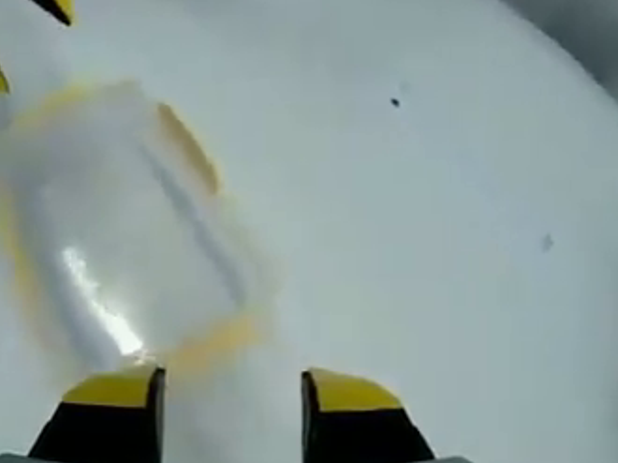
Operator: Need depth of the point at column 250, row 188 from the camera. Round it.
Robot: 11in
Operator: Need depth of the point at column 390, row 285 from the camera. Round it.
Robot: 11in
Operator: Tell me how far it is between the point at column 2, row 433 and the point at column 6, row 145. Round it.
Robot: 9in
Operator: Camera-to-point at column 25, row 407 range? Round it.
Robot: 7in
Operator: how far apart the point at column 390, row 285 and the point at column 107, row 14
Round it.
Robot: 16in
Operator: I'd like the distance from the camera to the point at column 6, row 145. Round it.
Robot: 10in
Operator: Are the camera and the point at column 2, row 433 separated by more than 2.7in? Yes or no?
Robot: yes
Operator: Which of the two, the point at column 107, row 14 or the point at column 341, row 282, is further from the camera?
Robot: the point at column 107, row 14
